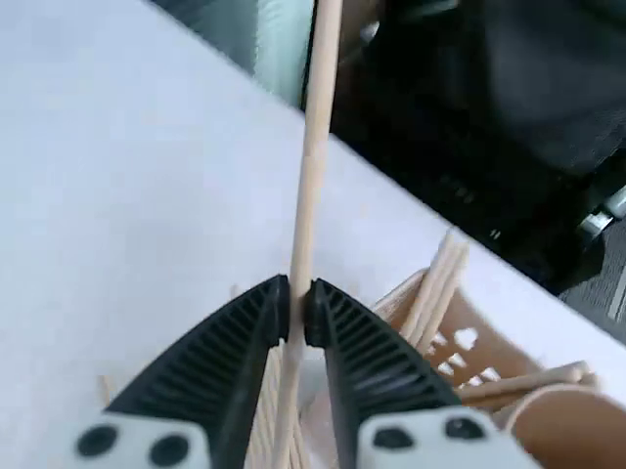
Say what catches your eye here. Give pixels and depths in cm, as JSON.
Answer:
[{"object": "beige perforated plastic basket", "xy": [468, 317], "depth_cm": 24.2}]

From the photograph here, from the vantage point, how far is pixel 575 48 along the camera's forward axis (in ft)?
1.670

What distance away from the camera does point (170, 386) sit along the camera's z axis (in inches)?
3.54

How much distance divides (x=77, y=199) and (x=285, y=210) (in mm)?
181

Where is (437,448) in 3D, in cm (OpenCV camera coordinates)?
(1.9, 3.5, 7.3)

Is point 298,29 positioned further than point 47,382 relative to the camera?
Yes

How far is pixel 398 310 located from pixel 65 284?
0.877 ft

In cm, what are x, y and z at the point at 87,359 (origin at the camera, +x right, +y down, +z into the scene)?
(-17.0, 9.0, 32.1)

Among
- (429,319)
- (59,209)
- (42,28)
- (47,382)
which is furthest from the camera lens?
(42,28)

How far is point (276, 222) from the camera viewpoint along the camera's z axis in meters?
0.412

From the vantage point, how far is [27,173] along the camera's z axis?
39.0cm

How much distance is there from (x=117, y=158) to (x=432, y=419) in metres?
0.410

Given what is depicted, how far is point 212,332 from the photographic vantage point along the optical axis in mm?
107

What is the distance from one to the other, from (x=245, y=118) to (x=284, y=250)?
16.5 centimetres

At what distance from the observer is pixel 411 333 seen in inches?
9.06

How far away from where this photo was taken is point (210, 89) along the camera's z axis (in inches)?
19.11

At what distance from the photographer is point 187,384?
90mm

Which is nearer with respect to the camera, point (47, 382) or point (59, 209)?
point (47, 382)
